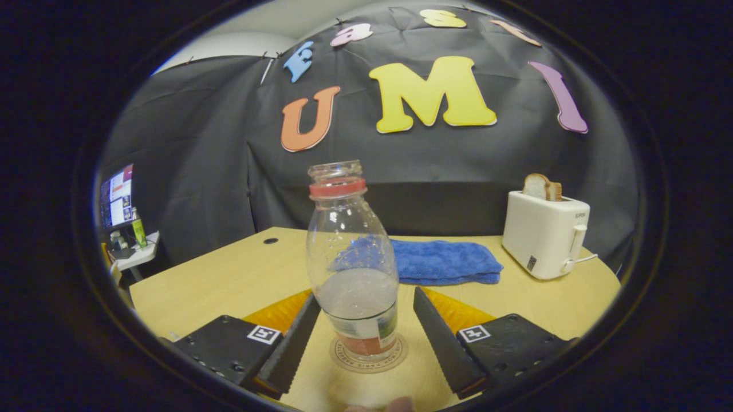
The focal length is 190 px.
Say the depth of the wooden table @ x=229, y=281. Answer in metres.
0.31 m or so.

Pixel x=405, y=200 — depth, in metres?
0.54 m or so.

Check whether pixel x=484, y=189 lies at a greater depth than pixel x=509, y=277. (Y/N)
Y

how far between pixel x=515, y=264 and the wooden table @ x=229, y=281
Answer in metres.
Around 0.66 m, point to point.

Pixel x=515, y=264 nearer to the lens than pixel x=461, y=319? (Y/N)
N

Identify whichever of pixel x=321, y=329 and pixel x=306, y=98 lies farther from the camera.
Probably pixel x=306, y=98.

